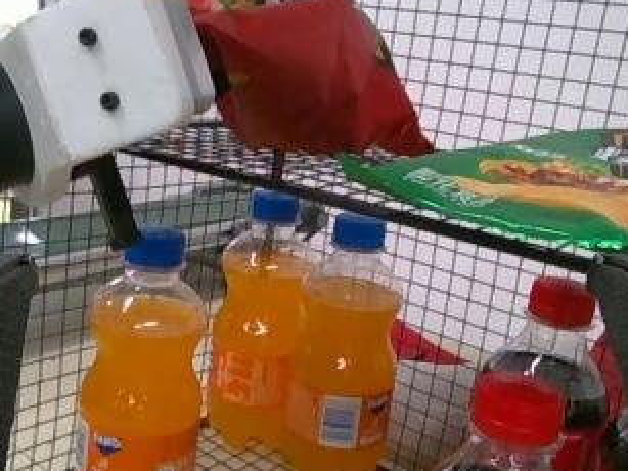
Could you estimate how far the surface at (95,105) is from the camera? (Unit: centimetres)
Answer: about 24.3 centimetres
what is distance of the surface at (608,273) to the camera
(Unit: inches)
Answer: about 4.0 inches
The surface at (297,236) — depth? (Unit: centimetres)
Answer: about 51.0 centimetres
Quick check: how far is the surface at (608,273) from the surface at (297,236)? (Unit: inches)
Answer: about 16.2 inches
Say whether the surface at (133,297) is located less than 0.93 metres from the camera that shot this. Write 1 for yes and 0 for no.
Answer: 1
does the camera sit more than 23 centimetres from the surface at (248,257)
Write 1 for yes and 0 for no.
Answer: 1
